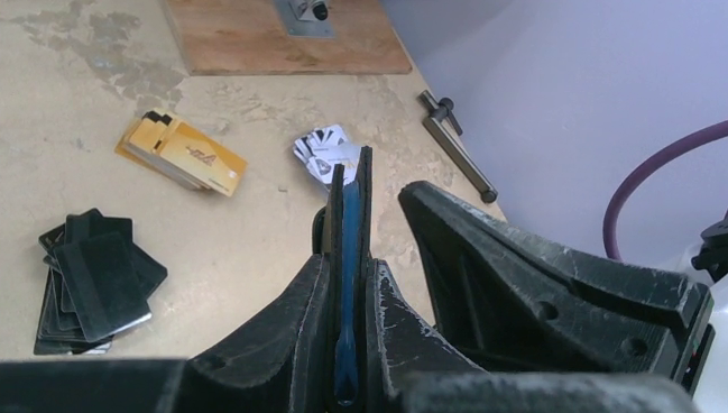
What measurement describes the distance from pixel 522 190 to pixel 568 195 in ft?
0.28

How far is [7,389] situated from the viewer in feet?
0.11

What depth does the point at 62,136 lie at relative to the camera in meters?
0.48

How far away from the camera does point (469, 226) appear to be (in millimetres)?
211

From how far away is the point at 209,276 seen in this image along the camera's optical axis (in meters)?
0.51

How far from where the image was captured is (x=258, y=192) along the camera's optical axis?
1.944 feet

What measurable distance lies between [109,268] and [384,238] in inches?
14.35

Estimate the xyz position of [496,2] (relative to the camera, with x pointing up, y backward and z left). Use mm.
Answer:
(355, -817, -231)

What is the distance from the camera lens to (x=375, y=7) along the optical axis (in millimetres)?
907

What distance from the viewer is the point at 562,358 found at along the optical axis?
0.593ft

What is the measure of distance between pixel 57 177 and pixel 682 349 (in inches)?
19.83

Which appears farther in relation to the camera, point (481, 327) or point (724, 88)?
point (724, 88)

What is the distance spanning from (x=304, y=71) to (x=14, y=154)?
39.0cm

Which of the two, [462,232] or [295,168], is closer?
[462,232]

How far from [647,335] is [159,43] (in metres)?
0.60

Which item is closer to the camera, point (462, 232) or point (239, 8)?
point (462, 232)

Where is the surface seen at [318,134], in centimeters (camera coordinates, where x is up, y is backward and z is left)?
(9.8, -65.4, 6.2)

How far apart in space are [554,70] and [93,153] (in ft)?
2.26

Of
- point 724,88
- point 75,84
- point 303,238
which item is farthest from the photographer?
point 724,88

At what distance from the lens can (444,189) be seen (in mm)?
828

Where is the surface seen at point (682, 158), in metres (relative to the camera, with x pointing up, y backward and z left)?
(0.072, -0.709, -0.483)

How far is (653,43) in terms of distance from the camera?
0.69 meters

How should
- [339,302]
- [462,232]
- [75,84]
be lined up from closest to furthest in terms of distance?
[339,302] < [462,232] < [75,84]
